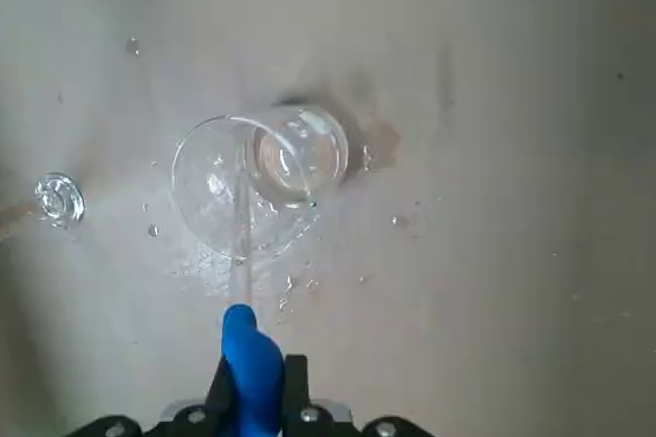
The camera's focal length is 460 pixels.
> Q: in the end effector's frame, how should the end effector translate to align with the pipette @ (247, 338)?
left: 0.5 cm, up: 2.0 cm
